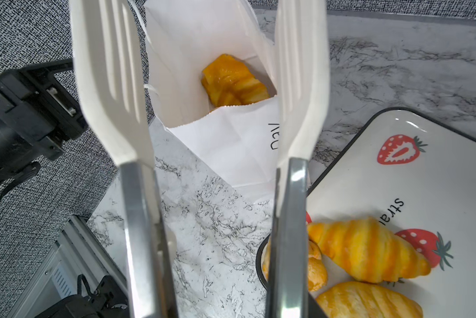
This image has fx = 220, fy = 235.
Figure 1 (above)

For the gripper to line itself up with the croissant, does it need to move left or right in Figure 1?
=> right
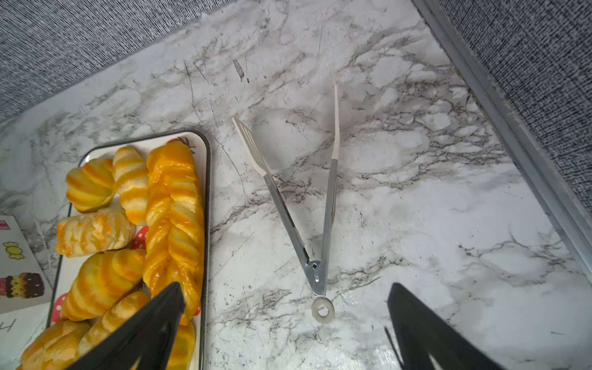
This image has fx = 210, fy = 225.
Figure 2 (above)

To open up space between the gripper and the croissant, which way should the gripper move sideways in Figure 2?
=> right
